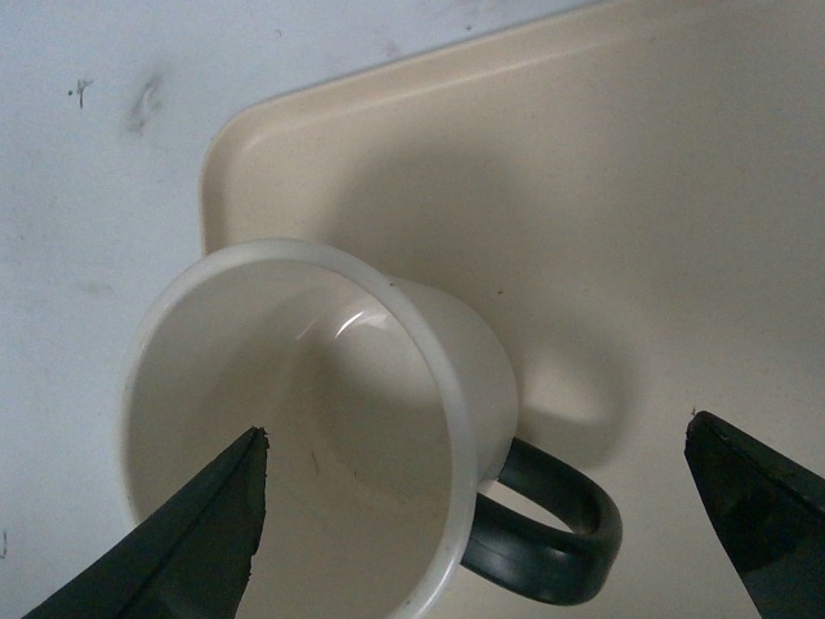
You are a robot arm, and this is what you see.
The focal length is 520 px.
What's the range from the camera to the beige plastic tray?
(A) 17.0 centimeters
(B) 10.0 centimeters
(A) 17.0 centimeters
